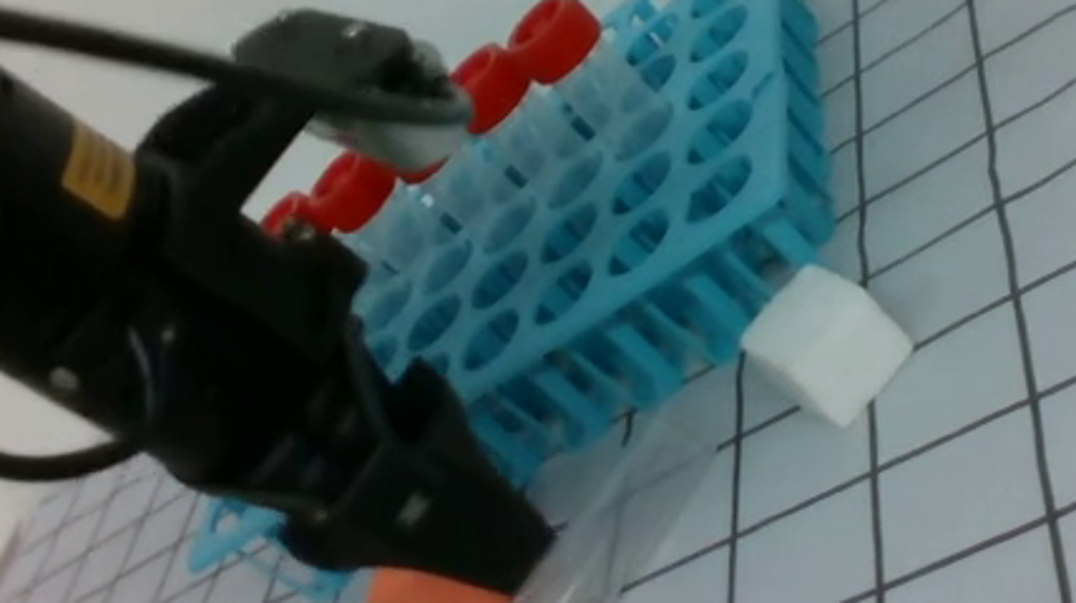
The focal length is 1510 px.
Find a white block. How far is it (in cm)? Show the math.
Position in the image: (825, 342)
Endpoints: (774, 297), (879, 390)
Span in pixels = sqrt((879 - 774)^2 + (390 - 297)^2) = 140 px
Physical span: about 3.9 cm
Distance = focal length * physical span / span in pixels = 1510 * 3.9 / 140 = 42.1 cm
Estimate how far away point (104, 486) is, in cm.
81.1
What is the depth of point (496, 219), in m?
0.531
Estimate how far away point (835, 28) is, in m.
0.570
